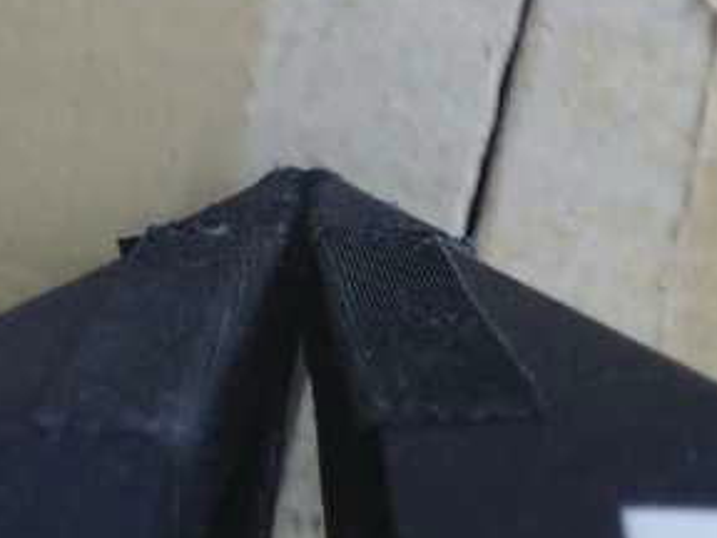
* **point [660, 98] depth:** 20.3 centimeters
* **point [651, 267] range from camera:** 19.8 centimeters
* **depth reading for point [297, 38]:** 19.5 centimeters
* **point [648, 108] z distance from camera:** 20.2 centimeters
